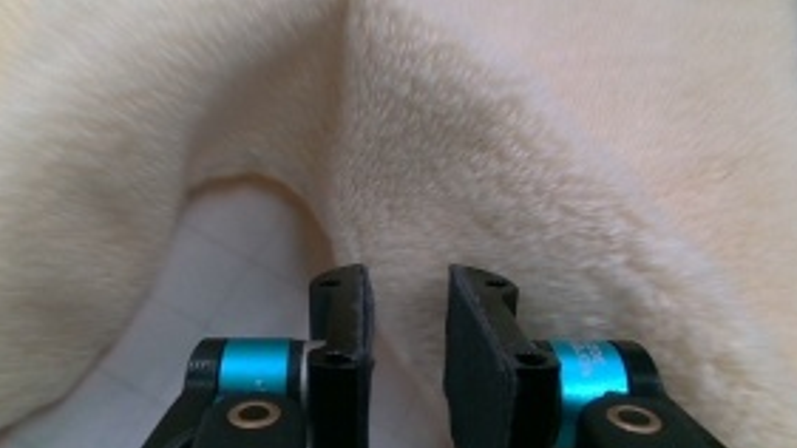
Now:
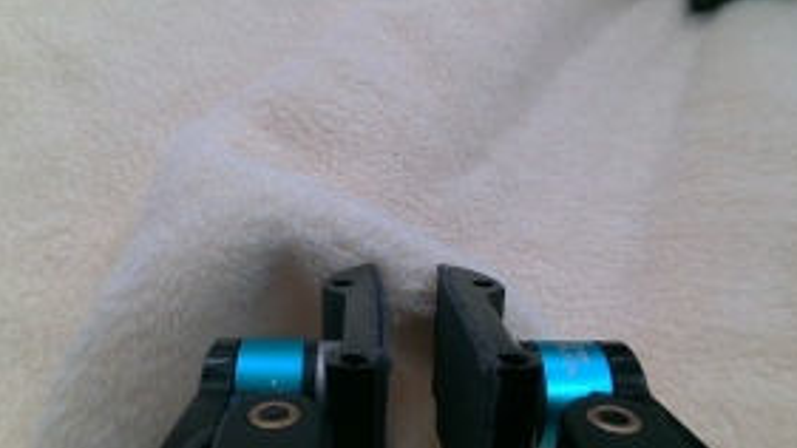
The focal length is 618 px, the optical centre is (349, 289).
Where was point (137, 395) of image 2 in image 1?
[30, 225]
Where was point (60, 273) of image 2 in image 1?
out of view
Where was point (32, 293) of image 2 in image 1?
out of view
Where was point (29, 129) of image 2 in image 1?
out of view
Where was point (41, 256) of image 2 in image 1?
out of view
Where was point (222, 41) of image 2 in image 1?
out of view
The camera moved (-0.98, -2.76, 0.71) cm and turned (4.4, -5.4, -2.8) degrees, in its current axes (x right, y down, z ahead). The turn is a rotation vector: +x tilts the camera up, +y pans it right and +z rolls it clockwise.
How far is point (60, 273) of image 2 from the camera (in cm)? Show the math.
Match in image 1: out of view, so can't triangulate
Depth ≈ 15.4 cm
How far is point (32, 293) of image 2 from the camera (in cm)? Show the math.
Match in image 1: out of view, so can't triangulate
Depth ≈ 15.0 cm
